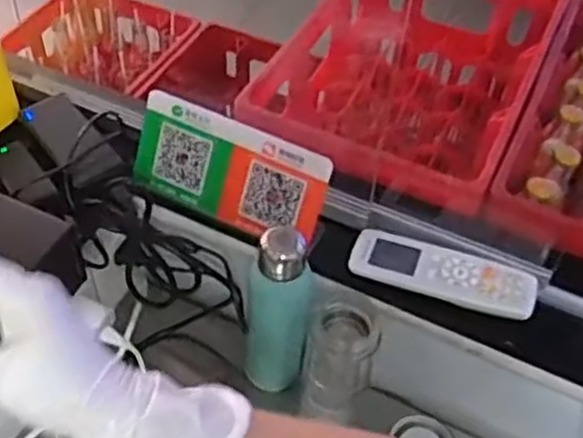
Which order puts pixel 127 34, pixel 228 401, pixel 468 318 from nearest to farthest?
pixel 228 401
pixel 468 318
pixel 127 34

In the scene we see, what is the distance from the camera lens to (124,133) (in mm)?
768

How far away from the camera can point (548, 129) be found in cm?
87.8

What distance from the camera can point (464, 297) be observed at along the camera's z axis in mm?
659

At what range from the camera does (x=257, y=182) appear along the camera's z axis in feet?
2.301

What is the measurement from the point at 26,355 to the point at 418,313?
39.8cm

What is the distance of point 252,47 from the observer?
4.094ft

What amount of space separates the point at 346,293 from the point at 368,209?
0.084m

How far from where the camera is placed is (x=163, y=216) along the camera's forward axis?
0.761 metres

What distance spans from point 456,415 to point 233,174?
34.2cm

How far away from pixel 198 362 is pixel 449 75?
536mm

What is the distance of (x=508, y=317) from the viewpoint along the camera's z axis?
0.655 m

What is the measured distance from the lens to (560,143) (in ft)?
2.829

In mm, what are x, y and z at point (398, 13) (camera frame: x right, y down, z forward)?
(156, -302, 1078)

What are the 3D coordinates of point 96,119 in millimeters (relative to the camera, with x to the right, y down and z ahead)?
(-206, -104, 757)

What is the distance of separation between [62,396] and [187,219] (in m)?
0.388

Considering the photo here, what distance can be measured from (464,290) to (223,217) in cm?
23.5

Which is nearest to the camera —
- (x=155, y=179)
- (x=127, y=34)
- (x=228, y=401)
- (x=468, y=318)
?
(x=228, y=401)

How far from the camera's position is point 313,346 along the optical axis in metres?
0.722

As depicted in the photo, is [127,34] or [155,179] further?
[127,34]

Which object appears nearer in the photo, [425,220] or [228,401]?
[228,401]

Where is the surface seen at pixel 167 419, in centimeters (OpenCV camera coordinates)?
(-6.5, 10.4, 38.9)

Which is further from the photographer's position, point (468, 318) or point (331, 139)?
point (331, 139)
